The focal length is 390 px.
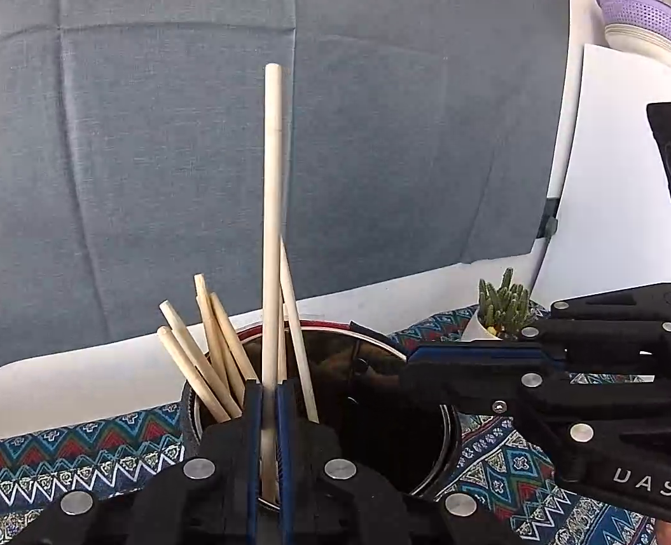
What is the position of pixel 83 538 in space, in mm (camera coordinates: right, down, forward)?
(-42, 47, 46)

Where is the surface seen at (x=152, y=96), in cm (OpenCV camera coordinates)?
(-14.5, -15.0, 27.7)

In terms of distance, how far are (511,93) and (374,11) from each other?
11.67 inches

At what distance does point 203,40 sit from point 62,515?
0.34 metres

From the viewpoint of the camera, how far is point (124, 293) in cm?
34.3

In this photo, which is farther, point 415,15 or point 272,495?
point 415,15

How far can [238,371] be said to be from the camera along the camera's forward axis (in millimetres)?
148

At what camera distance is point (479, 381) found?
123 millimetres

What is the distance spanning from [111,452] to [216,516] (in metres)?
0.26

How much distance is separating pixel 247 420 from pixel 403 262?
0.48 metres

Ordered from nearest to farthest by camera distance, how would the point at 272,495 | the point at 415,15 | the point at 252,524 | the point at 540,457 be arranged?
the point at 252,524 < the point at 272,495 < the point at 540,457 < the point at 415,15

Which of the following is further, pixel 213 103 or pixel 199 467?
pixel 213 103

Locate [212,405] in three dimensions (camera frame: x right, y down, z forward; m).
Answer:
(-0.042, 0.047, 0.127)

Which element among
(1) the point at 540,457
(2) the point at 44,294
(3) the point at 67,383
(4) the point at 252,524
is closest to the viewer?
(4) the point at 252,524

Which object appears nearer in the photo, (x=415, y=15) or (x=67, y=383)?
(x=67, y=383)

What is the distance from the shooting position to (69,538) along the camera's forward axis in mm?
44

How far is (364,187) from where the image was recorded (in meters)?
0.45

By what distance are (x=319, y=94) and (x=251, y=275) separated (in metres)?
0.21

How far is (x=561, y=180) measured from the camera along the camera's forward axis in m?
0.74

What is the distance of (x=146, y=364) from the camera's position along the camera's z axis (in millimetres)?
391

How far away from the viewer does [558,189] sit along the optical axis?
750 millimetres

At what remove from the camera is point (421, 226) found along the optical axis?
1.770ft

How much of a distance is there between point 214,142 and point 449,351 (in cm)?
28.1
